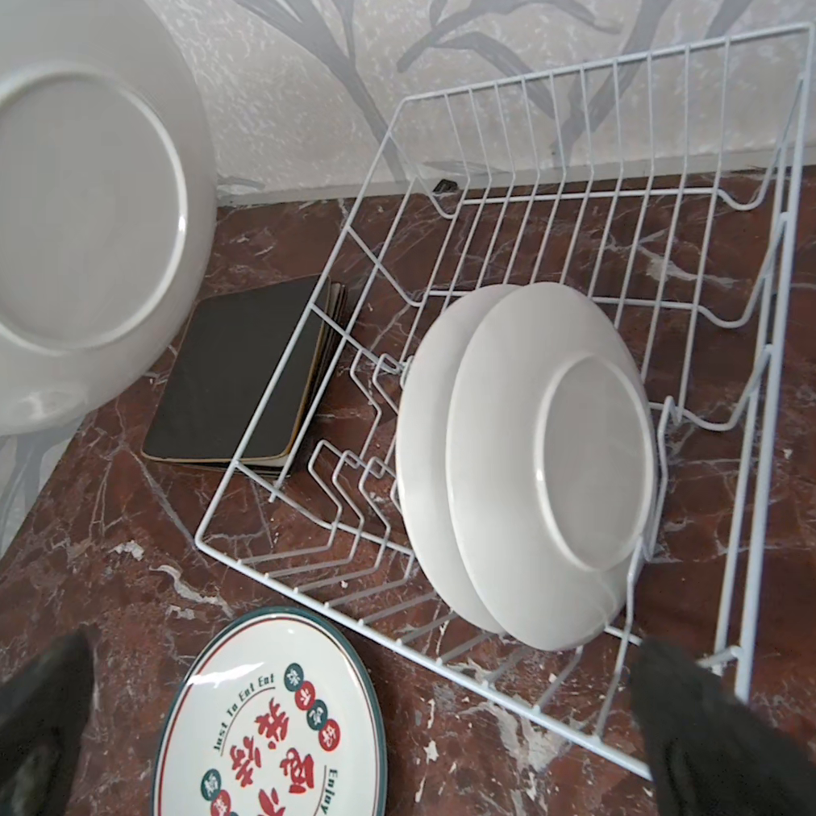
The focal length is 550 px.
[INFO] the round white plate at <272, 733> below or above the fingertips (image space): below
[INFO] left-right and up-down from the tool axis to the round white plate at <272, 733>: left by 5.7 centimeters; down by 34.3 centimeters
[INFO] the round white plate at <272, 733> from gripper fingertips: 39.4 centimeters
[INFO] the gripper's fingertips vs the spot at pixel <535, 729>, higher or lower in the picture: higher
